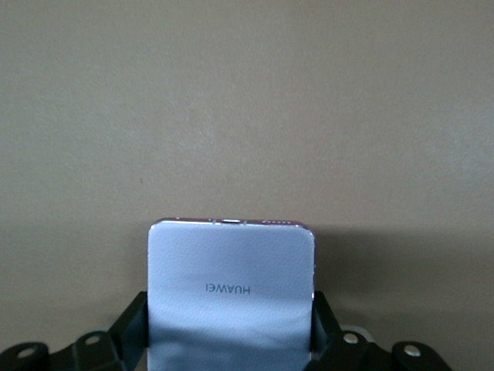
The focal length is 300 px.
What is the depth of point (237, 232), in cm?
12.3
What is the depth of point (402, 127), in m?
0.156
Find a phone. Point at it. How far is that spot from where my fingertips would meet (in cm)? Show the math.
Where the fingertips would meet: at (230, 302), depth ≈ 16.4 cm
Phone: at (230, 281), depth ≈ 12.4 cm
Ahead = object depth - fingertip depth = 12.4 - 16.4 = -4.0 cm
Right of the fingertips ≈ 0.2 cm
Down from the fingertips ≈ -2.4 cm
Distance = √(ahead² + right² + down²) = √((-4.0)² + 0.2² + (-2.4)²) = 4.7 cm
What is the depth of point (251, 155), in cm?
15.6
